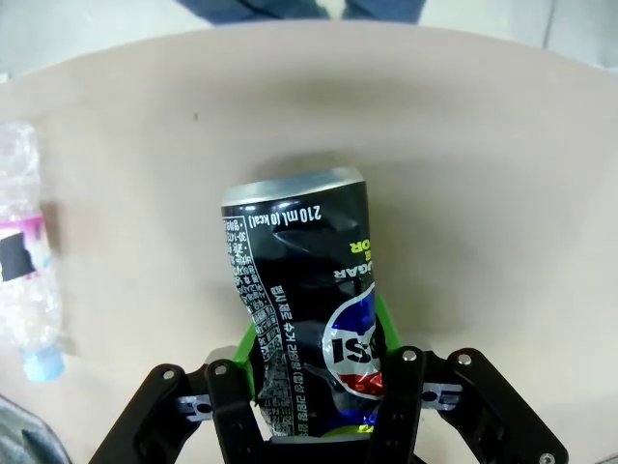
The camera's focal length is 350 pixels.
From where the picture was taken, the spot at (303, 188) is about 10.2cm away.
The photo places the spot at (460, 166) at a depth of 14.6cm.
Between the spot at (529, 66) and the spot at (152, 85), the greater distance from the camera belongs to the spot at (152, 85).
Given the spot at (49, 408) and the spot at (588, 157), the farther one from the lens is the spot at (49, 408).
